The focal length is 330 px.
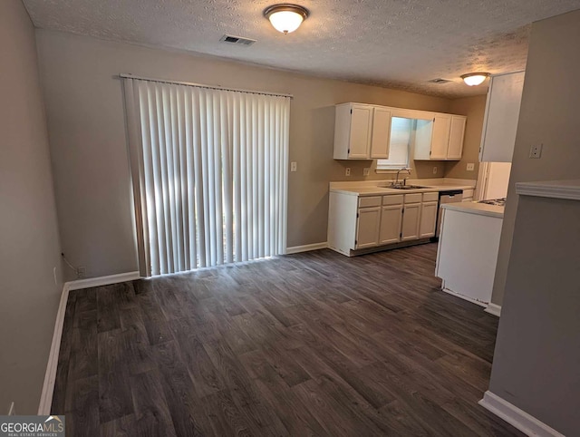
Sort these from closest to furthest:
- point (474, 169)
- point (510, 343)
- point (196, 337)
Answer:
1. point (510, 343)
2. point (196, 337)
3. point (474, 169)

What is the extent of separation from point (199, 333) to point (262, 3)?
98.4 inches

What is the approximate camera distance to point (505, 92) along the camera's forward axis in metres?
3.02

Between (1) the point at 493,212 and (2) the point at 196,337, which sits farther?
(1) the point at 493,212

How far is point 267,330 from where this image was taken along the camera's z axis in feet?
8.59

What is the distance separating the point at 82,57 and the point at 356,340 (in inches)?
137

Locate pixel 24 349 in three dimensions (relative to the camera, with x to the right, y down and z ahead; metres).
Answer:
(-1.21, 0.60, 1.48)

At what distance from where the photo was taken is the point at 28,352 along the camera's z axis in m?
1.55

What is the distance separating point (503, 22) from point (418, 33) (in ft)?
2.07

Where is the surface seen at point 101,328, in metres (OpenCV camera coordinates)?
(-1.51, 0.88, 2.60)

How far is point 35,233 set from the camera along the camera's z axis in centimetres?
200

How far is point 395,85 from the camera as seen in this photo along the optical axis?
16.2 feet

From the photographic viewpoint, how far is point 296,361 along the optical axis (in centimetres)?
225

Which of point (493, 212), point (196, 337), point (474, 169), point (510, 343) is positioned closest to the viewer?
point (510, 343)

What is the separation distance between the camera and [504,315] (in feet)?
5.90

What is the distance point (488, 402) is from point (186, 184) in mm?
3253

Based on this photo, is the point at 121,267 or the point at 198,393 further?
the point at 121,267

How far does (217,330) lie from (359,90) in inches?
155

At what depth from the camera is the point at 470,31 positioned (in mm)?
2766

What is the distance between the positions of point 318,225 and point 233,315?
235 centimetres

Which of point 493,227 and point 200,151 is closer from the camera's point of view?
point 493,227

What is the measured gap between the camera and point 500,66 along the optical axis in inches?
151

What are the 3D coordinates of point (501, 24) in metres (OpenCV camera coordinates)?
(1.71, -1.56, 2.63)
